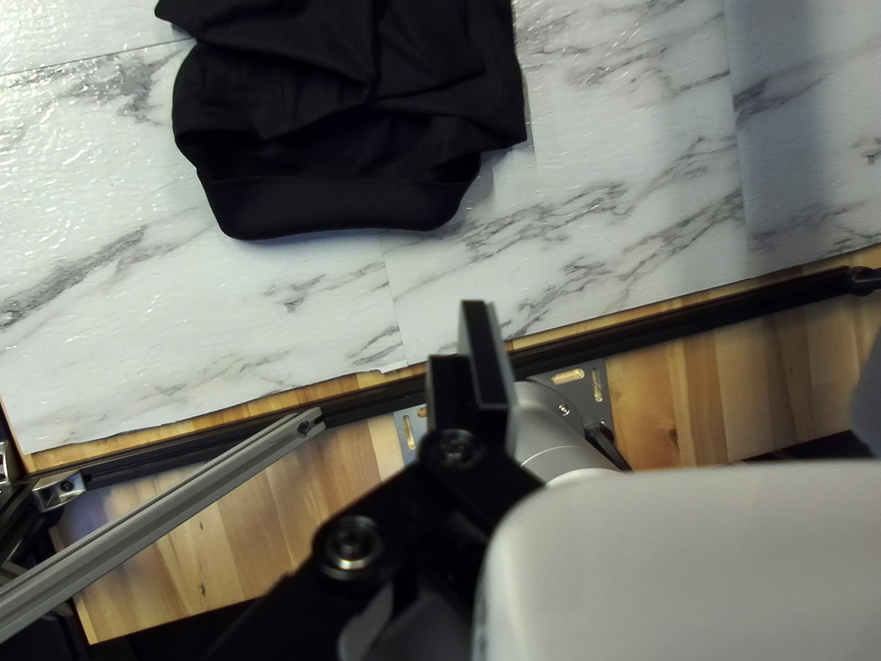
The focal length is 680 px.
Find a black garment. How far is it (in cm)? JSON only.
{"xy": [348, 82], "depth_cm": 48.0}
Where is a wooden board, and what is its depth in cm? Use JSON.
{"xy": [726, 393], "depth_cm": 61.1}
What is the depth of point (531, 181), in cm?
54.1
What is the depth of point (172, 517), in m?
0.437
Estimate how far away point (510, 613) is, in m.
0.065
